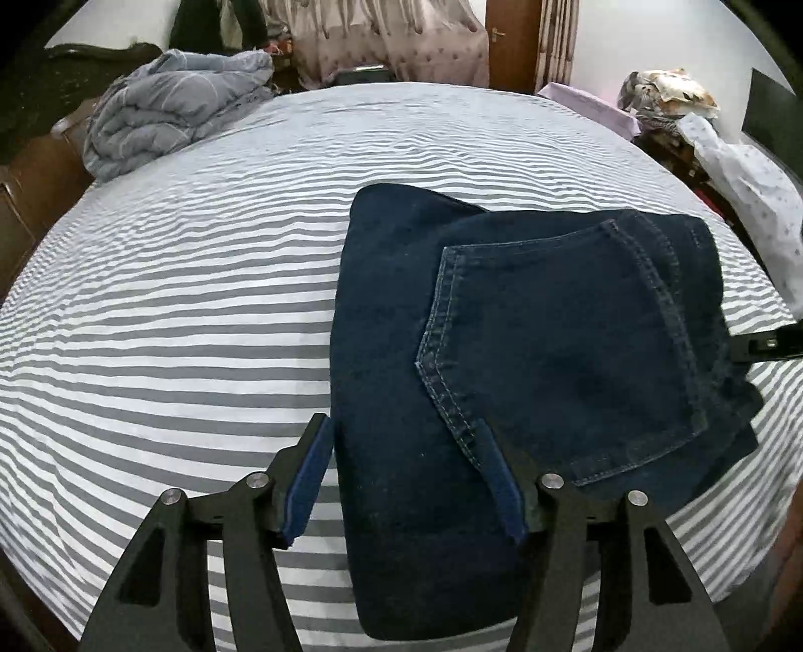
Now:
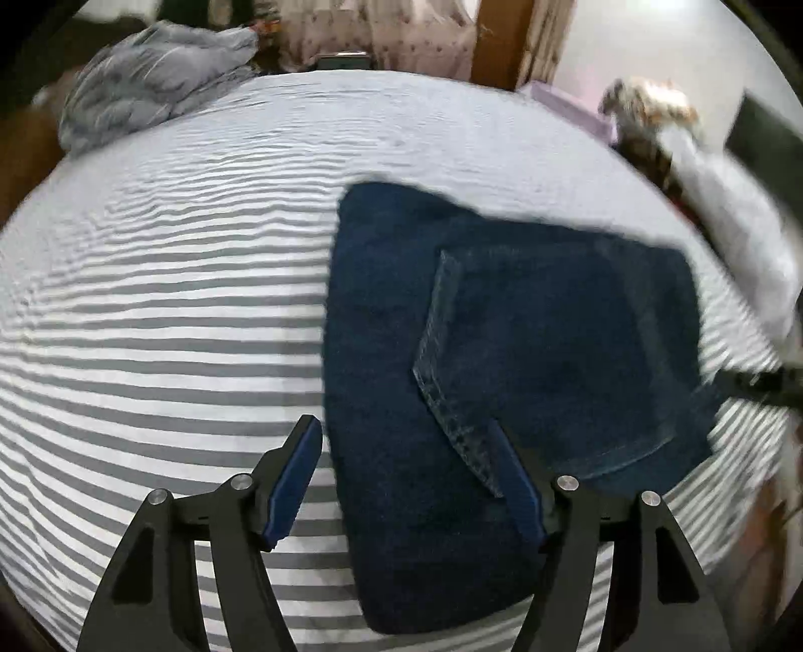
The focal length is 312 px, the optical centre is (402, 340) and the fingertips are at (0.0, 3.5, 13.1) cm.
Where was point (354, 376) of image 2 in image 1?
[361, 374]
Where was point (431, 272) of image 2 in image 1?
[434, 267]
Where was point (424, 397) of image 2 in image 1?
[428, 392]
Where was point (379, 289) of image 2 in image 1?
[384, 288]
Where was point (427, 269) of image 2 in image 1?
[431, 264]
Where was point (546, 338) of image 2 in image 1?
[553, 326]
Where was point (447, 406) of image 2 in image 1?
[451, 401]
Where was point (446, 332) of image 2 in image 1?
[450, 326]
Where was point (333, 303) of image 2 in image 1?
[341, 305]
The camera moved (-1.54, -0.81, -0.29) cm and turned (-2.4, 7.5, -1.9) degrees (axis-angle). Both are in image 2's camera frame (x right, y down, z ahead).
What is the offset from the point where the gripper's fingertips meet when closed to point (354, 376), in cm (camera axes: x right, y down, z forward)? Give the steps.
Match in image 1: (361, 374)
Lens distortion: small
Corrected for the turn = (361, 374) rotated by (2.4, -7.5, 1.9) degrees = (318, 359)
Shift in x = 318 - 354 = -36 px
Pixels from centre = 318 - 402 = -84 px
Depth = (focal length * move right - pixels from centre * move ahead) / shift = (312 * (-1.54) - (-84) * (-0.29)) / (-36) = (-480.48 - 24.36) / (-36) = -504.84 / (-36) = 14.0 cm
Right of the camera = (x - centre x) * depth / focal length = (354 - 402) * 14.0 / 312 = -2.2 cm
Down from the camera = (y - centre y) * depth / focal length = (376 - 340) * 14.0 / 312 = 1.6 cm
From the fingertips = (right, down, depth) - fingertips = (-2.2, 1.6, 14.0) - (0.0, 3.5, 13.1) = (-2.2, -1.9, 0.9) cm
Would closing now pinch that exact spot? maybe
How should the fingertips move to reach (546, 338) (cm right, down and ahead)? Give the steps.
Match in image 1: (553, 326)
Lens distortion: too large to triangulate
Depth ~ 16.9 cm
Right of the camera ~ 8.4 cm
Down from the camera ~ -0.1 cm
From the fingertips = (right, down, depth) - fingertips = (8.4, -0.1, 16.9) - (0.0, 3.5, 13.1) = (8.4, -3.6, 3.8) cm
Would closing now pinch that exact spot? no
